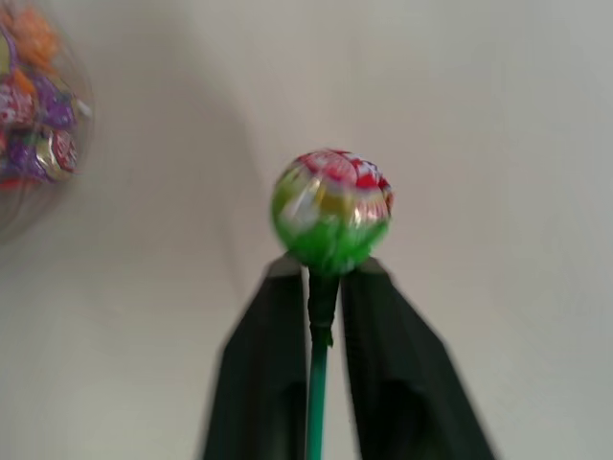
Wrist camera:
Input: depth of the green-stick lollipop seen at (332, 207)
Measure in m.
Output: 0.076 m
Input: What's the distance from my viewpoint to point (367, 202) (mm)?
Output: 78 mm
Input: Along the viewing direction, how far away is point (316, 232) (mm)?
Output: 77 mm
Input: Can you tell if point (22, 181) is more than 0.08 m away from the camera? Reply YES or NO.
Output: YES
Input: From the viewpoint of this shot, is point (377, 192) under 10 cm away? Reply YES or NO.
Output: YES
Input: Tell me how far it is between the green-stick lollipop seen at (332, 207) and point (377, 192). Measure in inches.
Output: 0.5 in
